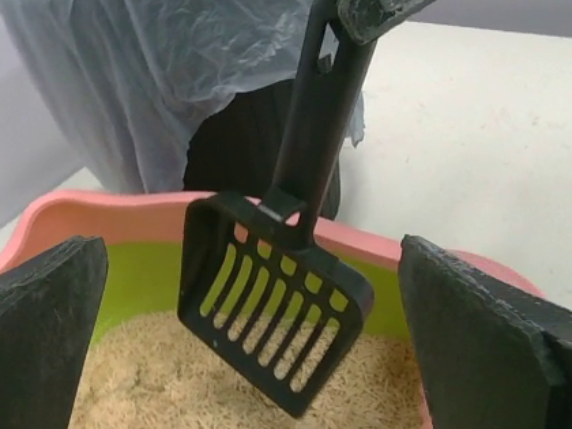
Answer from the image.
From the look of it, the spot at pixel (140,86) is thirty-one centimetres from the camera.
Of the spot at pixel (467,324) and the spot at pixel (100,91), the more distant from the viewpoint is the spot at pixel (100,91).
In this image, the depth of the spot at pixel (147,245) is roughly thirty-nine centimetres.
The z-distance from the camera to the spot at pixel (537,422) is eight centimetres.
The camera is separated from the spot at pixel (382,102) by sixty-three centimetres.
In this image, the depth of the spot at pixel (142,247) is roughly thirty-nine centimetres.
